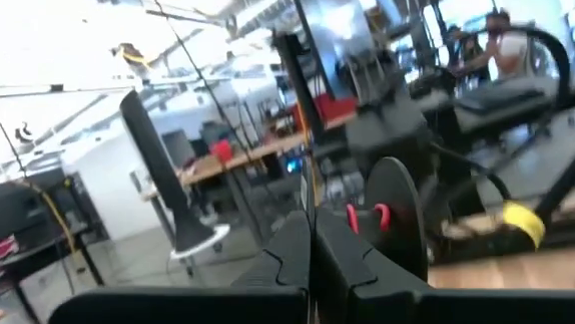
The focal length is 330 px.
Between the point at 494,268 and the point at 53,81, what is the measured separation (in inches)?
156.94

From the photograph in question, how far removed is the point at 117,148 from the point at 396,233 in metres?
5.824

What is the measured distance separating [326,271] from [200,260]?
3.854 metres

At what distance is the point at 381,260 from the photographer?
0.067m

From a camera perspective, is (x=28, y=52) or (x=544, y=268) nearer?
(x=544, y=268)

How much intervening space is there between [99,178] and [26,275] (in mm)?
3315

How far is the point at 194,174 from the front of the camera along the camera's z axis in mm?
2809

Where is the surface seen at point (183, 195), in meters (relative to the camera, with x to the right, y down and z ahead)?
(-0.621, 0.198, 1.925)

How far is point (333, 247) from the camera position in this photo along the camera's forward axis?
7.4 centimetres

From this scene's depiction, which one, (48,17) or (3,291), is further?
(48,17)

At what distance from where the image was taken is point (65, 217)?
2.272 metres

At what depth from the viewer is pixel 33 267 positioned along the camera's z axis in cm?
218.9

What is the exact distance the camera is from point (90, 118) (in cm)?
520.5

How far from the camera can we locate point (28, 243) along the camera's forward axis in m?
2.161

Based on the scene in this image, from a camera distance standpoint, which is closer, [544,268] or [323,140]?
[544,268]

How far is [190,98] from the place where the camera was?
206.98 inches

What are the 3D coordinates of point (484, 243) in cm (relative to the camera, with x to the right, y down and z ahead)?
(35.5, 14.7, 58.6)
